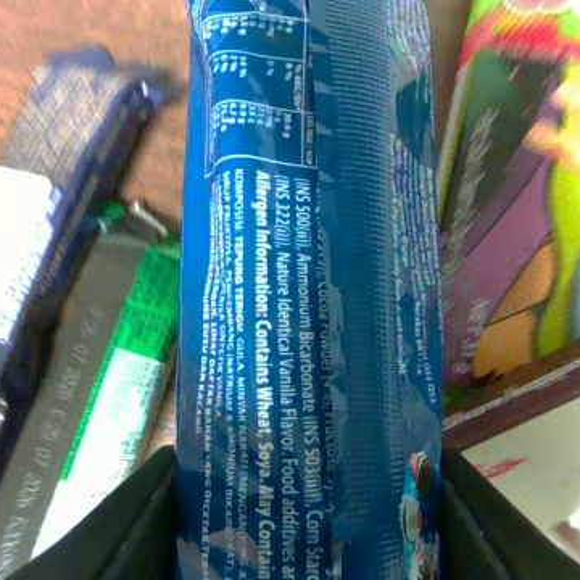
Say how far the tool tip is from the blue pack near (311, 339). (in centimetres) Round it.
About 4 cm
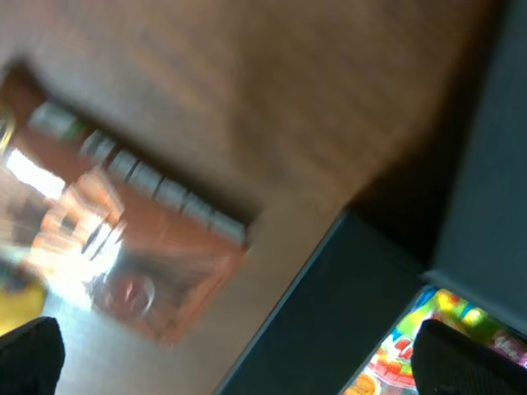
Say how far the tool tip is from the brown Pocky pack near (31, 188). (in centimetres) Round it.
About 12 cm
